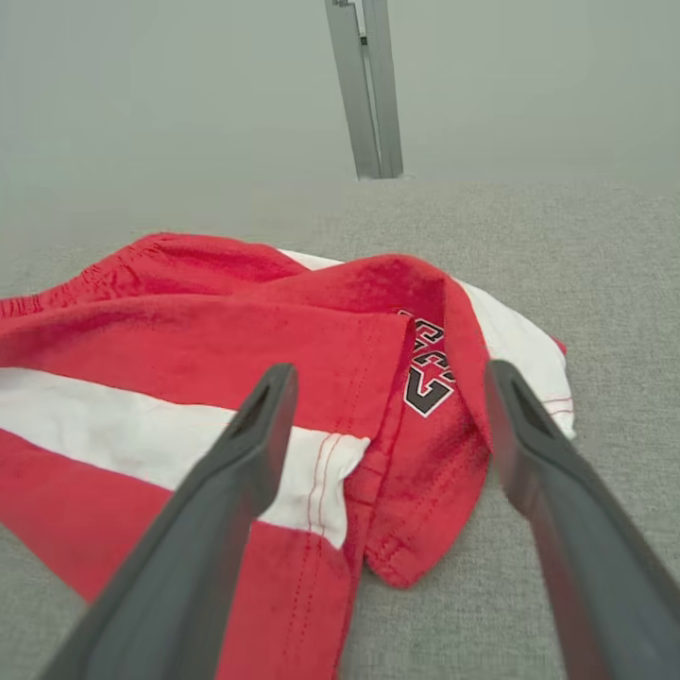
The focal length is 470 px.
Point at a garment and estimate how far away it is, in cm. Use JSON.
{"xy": [72, 385], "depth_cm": 23.4}
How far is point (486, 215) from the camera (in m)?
0.343
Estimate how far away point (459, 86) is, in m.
0.627
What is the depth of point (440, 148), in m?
0.690
